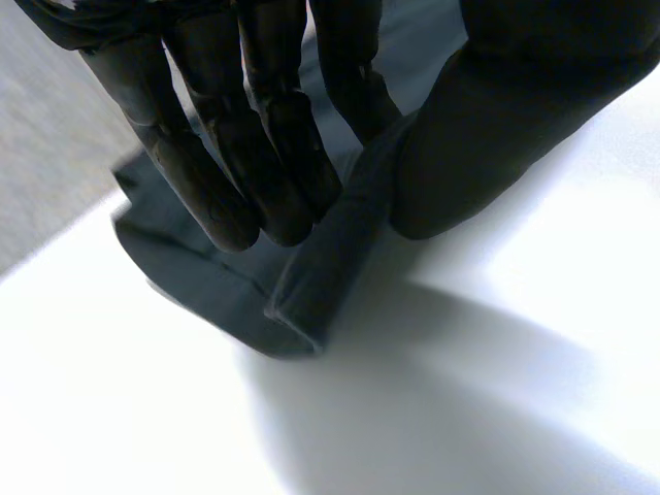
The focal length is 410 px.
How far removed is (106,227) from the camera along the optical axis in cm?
53.9
